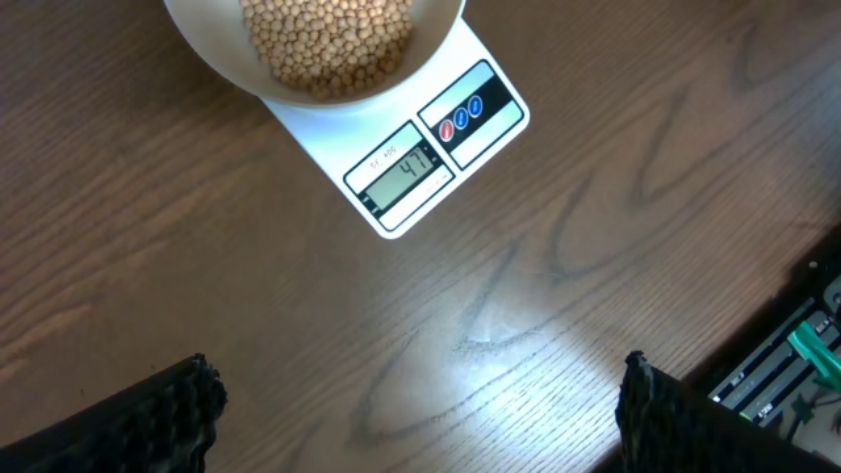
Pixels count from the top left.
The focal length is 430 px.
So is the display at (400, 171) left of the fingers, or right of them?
left
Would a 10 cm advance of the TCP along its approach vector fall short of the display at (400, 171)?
yes
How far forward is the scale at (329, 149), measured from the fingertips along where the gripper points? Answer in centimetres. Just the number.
23
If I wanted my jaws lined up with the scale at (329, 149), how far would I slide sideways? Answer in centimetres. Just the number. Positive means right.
-7
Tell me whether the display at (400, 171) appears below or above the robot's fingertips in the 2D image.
above
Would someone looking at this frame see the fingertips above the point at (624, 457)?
yes
